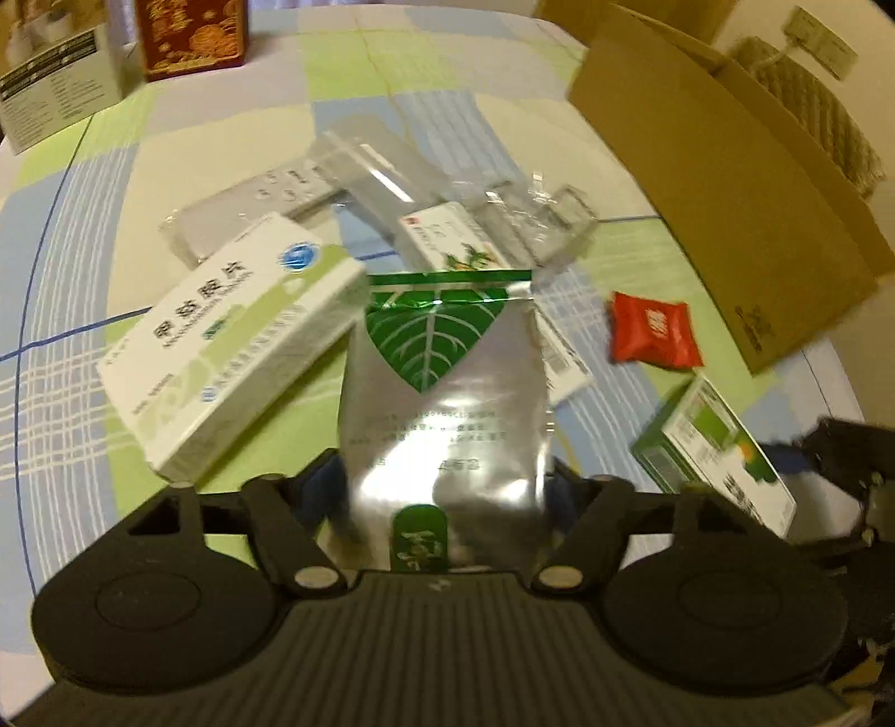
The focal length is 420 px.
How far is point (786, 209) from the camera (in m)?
0.192
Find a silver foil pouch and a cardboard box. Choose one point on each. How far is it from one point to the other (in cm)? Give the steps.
Silver foil pouch: at (446, 428), depth ≈ 13.7 cm
Cardboard box: at (775, 231), depth ≈ 20.5 cm
Difference across the image ≈ 24.8 cm
Depth difference = 20.5 - 13.7 = 6.8 cm
Distance = sqrt(difference across the image^2 + depth difference^2) = sqrt(24.8^2 + 6.8^2) = 25.7 cm
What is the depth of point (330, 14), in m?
0.380
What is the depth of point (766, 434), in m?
0.232
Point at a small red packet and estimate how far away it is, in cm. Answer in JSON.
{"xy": [654, 331], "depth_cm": 22.6}
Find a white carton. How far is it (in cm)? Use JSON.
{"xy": [253, 316], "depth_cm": 16.9}
